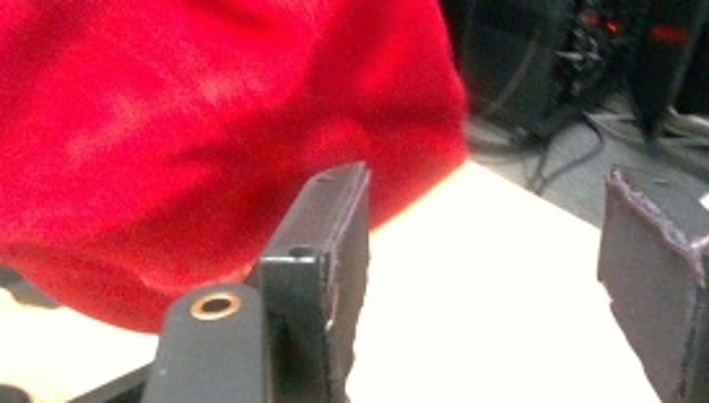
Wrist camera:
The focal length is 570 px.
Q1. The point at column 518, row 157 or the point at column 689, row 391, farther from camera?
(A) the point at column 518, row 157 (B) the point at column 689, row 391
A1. (A) the point at column 518, row 157

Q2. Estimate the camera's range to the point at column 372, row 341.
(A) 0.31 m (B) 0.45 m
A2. (B) 0.45 m

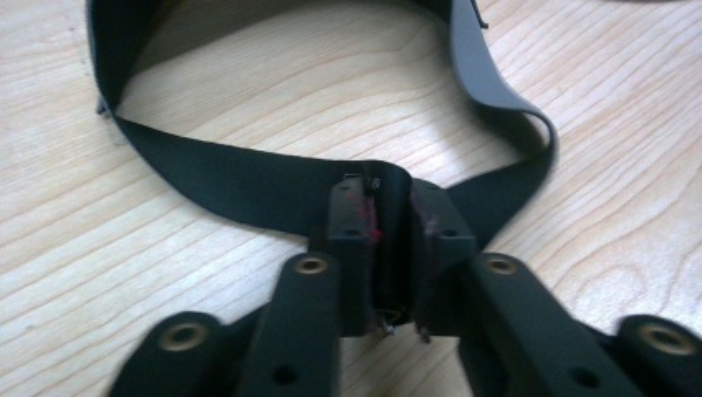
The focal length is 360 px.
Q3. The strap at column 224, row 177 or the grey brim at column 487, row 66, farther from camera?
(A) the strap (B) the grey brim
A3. (B) the grey brim

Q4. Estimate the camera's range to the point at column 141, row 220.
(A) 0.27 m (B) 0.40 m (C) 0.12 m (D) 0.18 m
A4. (C) 0.12 m

